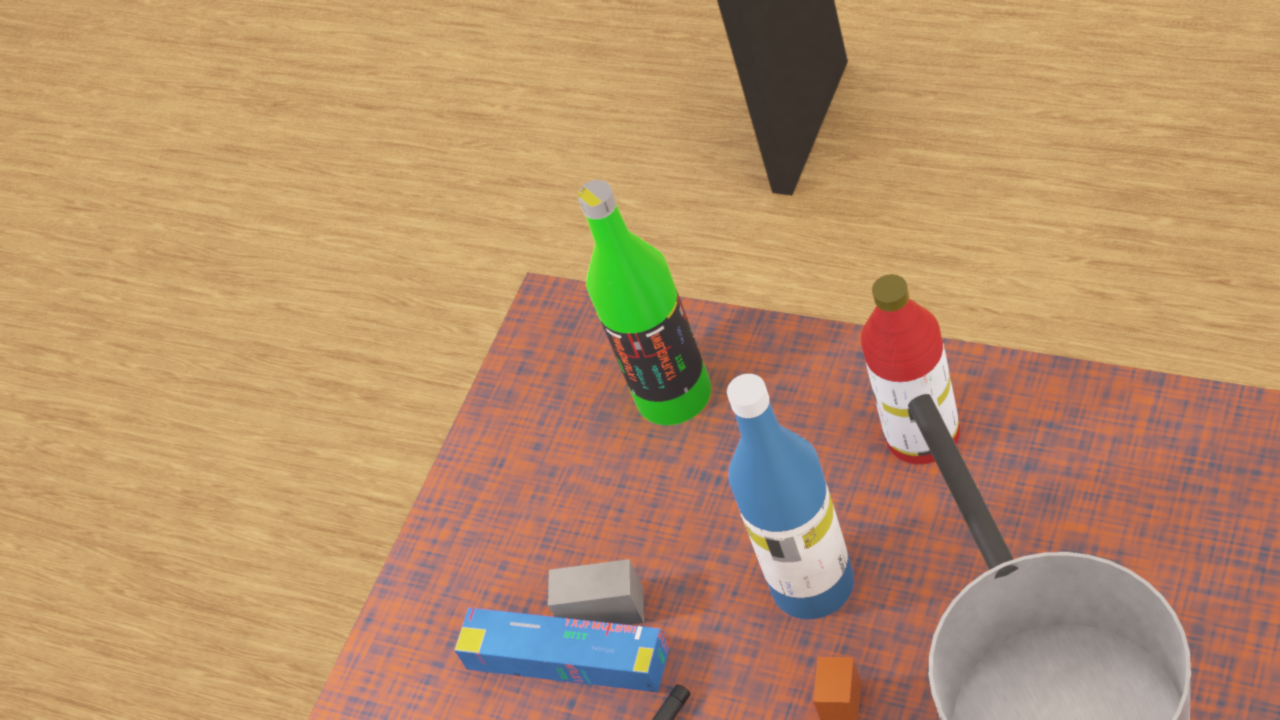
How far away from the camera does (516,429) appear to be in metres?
1.936

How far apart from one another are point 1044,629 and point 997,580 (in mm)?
101

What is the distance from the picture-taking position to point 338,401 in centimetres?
320.1

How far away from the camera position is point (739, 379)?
1.528 m

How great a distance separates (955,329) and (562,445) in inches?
48.02

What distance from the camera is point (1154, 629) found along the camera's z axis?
62.51 inches

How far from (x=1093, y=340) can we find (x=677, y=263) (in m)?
0.688

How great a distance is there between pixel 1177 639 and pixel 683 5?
2226 mm

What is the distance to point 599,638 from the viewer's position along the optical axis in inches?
68.03

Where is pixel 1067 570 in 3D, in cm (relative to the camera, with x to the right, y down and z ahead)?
(34.8, 17.1, 159.7)

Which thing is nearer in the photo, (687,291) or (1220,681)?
(1220,681)

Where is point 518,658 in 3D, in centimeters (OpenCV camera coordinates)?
(-10.8, 26.4, 173.7)

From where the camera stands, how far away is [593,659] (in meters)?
1.717

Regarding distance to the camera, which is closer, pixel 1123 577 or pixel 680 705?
pixel 1123 577

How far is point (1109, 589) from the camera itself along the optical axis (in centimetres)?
159.7

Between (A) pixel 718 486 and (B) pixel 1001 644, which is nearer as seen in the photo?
(B) pixel 1001 644

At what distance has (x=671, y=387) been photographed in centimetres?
184.7

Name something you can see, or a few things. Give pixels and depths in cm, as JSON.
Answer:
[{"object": "bottle", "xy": [906, 367], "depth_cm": 168.0}]
